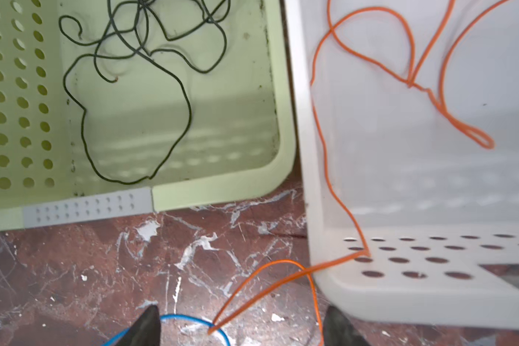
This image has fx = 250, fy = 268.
**In this image, is the pale green perforated plastic basket seen at 18,177 less than 0.09 m from the tips of the fingers?
Options: No | Yes**
No

**For a straight-on approach to the white perforated plastic basket seen at 454,206, what lateral and vertical repositioning does the gripper need first?
Options: right by 0.130 m; up by 0.005 m | left by 0.130 m; up by 0.005 m**
right by 0.130 m; up by 0.005 m

**How far forward must the end effector still travel before its fingertips come level with the white perforated plastic basket seen at 454,206?
Options: 0.066 m | 0.111 m**
0.066 m

